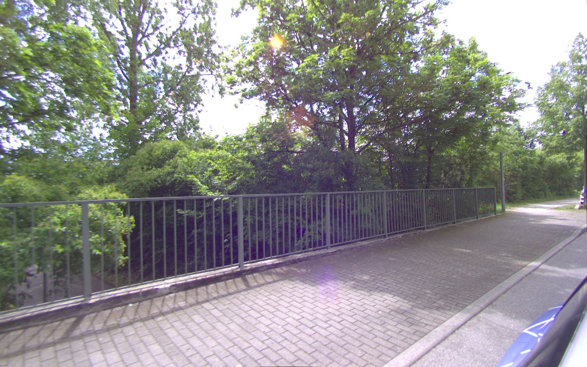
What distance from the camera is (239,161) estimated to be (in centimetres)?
1101

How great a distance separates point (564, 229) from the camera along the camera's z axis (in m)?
8.58

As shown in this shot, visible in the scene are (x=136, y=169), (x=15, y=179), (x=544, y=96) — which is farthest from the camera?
(x=544, y=96)

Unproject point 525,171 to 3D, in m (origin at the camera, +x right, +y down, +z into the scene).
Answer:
(16.20, -0.55, 20.84)

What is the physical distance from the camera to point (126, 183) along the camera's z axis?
1136 cm

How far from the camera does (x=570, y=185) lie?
2822 centimetres

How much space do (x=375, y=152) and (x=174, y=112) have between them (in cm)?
1314

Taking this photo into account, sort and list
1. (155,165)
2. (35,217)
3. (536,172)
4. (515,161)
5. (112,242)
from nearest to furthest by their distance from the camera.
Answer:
1. (35,217)
2. (155,165)
3. (112,242)
4. (515,161)
5. (536,172)

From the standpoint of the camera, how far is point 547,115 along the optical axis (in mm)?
16827

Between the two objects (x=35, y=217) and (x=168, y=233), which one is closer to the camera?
(x=35, y=217)

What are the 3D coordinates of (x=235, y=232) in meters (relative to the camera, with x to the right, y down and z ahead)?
(-2.10, 1.96, 11.81)

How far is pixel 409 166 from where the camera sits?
9562 millimetres

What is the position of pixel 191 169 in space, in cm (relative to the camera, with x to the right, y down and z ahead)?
(-352, -37, 1086)

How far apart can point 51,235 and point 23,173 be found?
108cm

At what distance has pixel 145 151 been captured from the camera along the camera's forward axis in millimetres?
13259

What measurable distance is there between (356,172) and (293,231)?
3.25 metres

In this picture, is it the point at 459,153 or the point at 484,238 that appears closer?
the point at 484,238

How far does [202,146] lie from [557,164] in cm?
2865

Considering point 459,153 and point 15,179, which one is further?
point 459,153

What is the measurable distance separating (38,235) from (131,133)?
1431 cm

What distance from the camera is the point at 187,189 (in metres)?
11.3

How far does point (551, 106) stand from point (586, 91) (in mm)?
1857

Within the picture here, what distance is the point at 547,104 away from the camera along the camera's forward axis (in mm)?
16541
